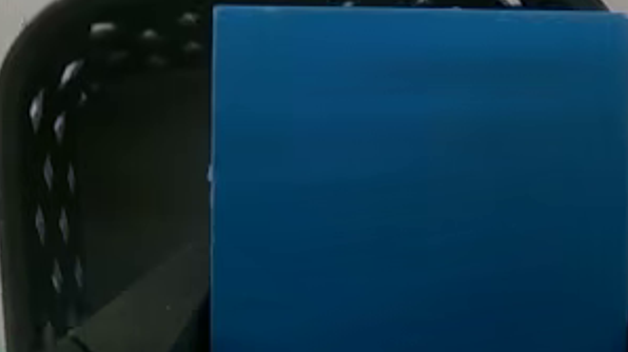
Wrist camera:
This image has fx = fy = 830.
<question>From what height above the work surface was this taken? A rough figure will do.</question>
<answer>~23 centimeters</answer>
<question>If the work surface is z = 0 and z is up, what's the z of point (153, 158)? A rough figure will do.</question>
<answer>~0 centimeters</answer>
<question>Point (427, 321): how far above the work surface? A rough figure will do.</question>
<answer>~15 centimeters</answer>
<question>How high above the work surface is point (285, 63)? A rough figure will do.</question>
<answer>~15 centimeters</answer>
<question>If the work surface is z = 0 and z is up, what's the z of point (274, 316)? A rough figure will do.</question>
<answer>~15 centimeters</answer>
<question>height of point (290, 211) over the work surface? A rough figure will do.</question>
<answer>~15 centimeters</answer>
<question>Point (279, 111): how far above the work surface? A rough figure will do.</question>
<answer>~15 centimeters</answer>
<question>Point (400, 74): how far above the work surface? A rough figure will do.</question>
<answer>~15 centimeters</answer>
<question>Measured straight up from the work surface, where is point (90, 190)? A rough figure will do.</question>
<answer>~0 centimeters</answer>
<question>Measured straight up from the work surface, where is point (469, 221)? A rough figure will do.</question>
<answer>~15 centimeters</answer>
